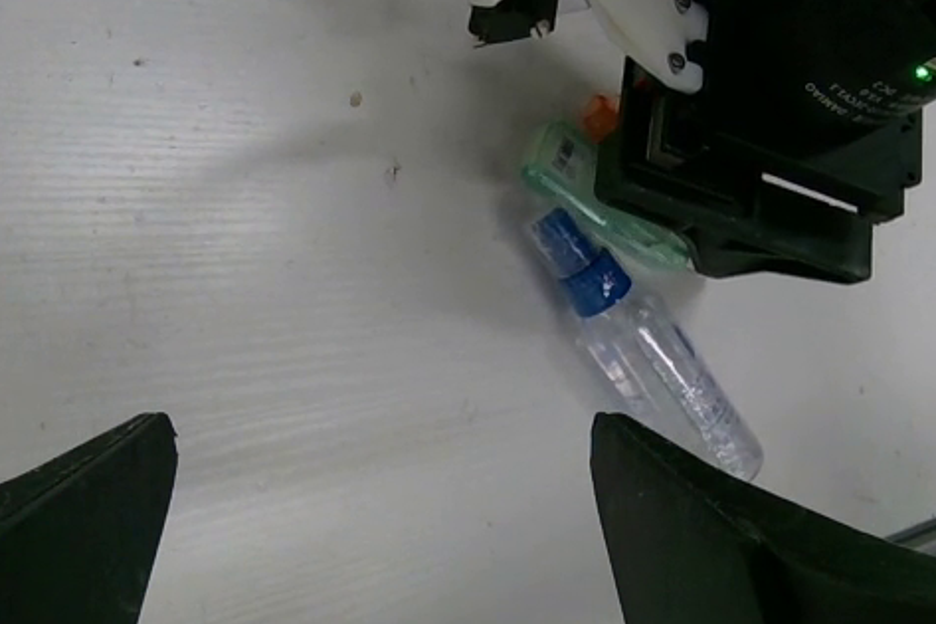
**Question:** Is it left or right that the bottle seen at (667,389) needs to move in order to be horizontally centred in the image?
**Answer:** Left.

**Question:** To widen the gripper's gap from the blue cap seen at (566,250), is a move to the left or to the right needed?
**Answer:** Left.

**Question:** With respect to the picture, does the blue cap seen at (566,250) head down or up to reach the bottle?
**Answer:** Down.

